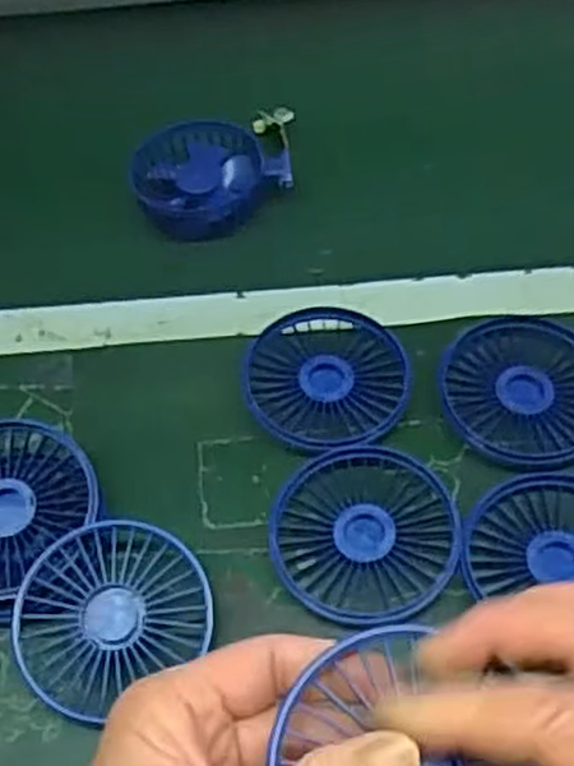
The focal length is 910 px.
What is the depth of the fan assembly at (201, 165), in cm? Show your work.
Endpoints: (128, 174), (293, 174)
Physical size ≈ 11.2 cm
Apparent size = 293 - 128 = 165 px
Depth = focal length · physical size / apparent size = 910 · 11.2 / 165 = 61.8 cm
